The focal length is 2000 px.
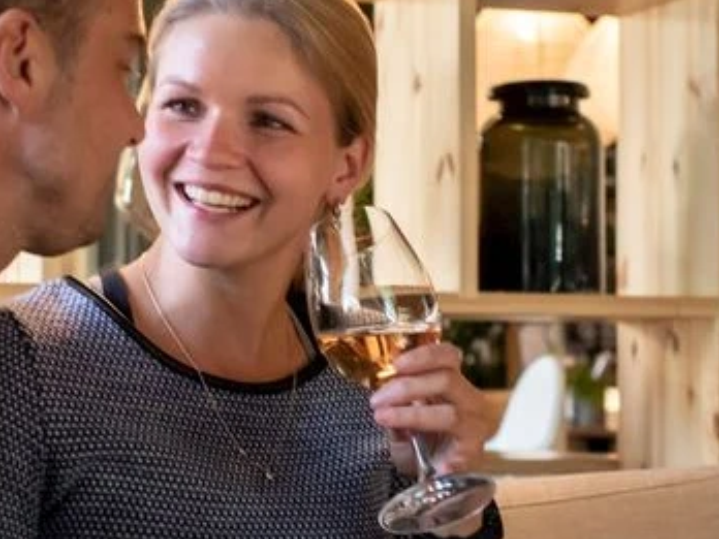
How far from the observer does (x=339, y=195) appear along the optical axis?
2098 mm

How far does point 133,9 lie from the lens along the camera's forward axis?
1431 millimetres

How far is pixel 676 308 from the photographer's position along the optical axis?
3.20m

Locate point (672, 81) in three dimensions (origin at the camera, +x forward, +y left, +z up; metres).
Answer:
(3.36, -0.52, 0.31)

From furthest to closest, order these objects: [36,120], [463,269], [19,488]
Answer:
1. [463,269]
2. [19,488]
3. [36,120]

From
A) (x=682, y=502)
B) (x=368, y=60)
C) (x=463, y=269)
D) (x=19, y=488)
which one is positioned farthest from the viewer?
(x=463, y=269)

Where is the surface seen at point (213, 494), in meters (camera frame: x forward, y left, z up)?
(1.85, 0.13, -0.21)

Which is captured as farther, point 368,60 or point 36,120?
point 368,60

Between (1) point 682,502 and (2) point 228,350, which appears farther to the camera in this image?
(1) point 682,502

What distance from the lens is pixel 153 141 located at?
1.98 metres

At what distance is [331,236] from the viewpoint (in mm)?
1721

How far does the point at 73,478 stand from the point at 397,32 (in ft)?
5.46

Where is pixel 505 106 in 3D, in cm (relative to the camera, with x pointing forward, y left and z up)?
(321, -23, 26)

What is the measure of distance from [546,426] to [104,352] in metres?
4.73

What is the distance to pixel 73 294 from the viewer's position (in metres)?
1.95

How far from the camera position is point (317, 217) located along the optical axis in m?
2.01

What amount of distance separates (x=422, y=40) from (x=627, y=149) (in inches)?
16.9

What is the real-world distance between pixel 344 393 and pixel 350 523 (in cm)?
16

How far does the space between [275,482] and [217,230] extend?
250mm

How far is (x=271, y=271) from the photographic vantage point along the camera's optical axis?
201cm

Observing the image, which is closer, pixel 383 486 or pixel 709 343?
pixel 383 486

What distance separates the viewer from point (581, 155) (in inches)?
127

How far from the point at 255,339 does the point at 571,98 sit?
132cm
